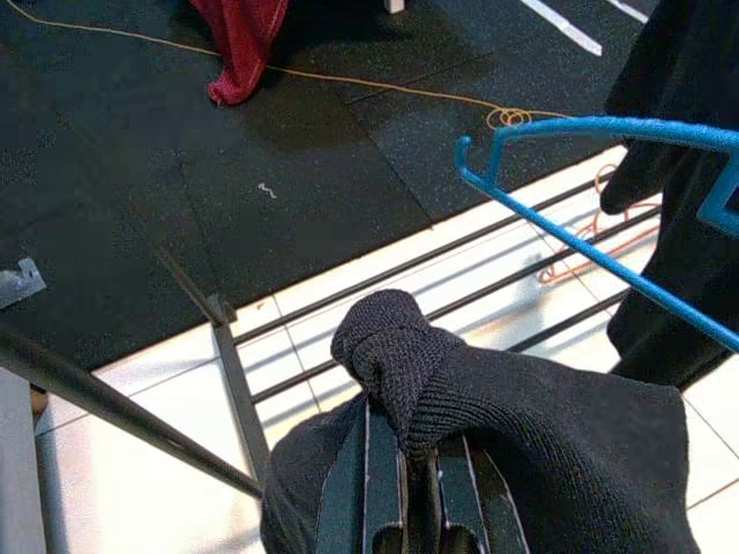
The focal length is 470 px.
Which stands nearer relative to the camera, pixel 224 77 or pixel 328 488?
pixel 328 488

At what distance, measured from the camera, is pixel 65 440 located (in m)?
0.854

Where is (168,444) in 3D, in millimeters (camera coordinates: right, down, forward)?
(-172, 138, 390)

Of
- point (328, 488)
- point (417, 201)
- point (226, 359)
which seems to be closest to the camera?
point (328, 488)

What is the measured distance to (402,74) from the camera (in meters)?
1.274

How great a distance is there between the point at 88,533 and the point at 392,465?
935 mm

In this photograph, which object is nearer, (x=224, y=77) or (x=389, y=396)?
(x=389, y=396)

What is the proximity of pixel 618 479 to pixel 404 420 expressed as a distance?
0.042m

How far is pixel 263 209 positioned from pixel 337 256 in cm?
22.2

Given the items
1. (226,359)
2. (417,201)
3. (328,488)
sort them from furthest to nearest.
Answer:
(417,201)
(226,359)
(328,488)

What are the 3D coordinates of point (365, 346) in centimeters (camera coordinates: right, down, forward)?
(-0.1, 1.3, 9.5)

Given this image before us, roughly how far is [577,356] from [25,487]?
2.936 feet

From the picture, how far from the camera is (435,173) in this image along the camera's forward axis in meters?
1.082

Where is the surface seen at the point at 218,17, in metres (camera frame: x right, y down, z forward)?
(-0.394, -0.679, 1.183)

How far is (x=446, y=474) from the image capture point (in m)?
0.075

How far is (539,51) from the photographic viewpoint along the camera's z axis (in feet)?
4.213

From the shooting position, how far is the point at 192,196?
109.8 cm

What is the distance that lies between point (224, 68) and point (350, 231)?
63.6cm

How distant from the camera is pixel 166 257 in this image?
62.3cm

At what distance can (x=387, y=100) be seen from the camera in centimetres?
122.2

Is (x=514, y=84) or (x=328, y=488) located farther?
(x=514, y=84)

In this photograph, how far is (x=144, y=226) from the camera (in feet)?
1.863

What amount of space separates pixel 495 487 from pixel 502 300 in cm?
88.3
